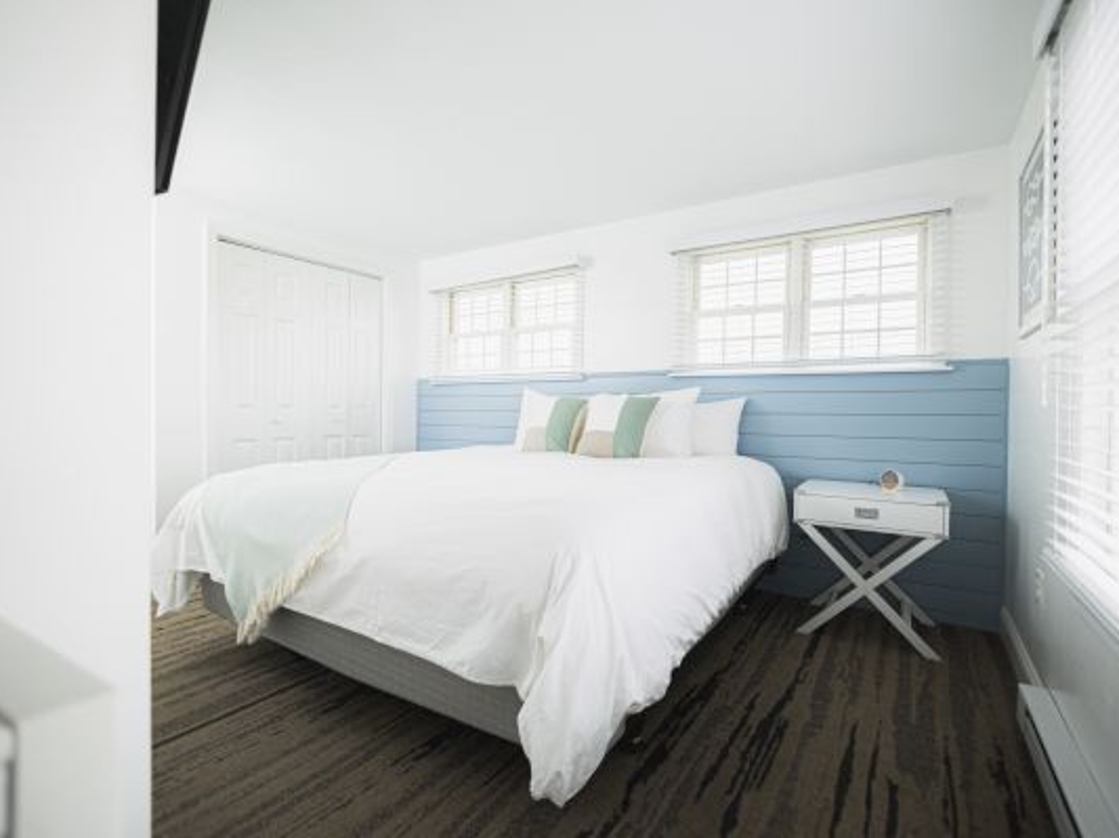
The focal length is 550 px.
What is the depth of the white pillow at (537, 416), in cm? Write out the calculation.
Endpoints: (539, 391), (525, 451)
True span ≈ 39.2 cm
Apparent span = √((539 - 525)² + (451 - 391)²) = 62 px
Distance = focal length · true span / apparent span = 550 · 39.2 / 62 = 347.7 cm
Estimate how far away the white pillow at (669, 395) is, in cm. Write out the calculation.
Endpoints: (647, 395), (701, 389)
True span ≈ 31.0 cm
Apparent span = √((701 - 647)² + (395 - 389)²) = 54 px
Distance = focal length · true span / apparent span = 550 · 31.0 / 54 = 315.7 cm
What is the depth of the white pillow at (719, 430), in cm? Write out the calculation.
Endpoints: (719, 400), (719, 455)
True span ≈ 30.6 cm
Apparent span = 455 - 400 = 55 px
Distance = focal length · true span / apparent span = 550 · 30.6 / 55 = 306.0 cm
